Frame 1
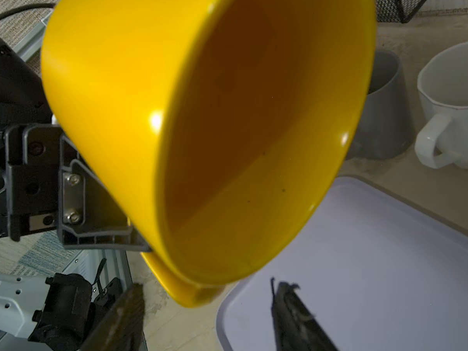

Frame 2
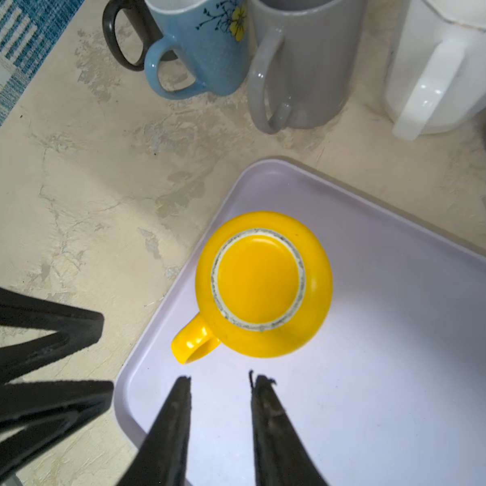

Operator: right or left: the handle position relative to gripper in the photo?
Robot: Right.
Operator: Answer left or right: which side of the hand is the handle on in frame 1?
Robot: Right.
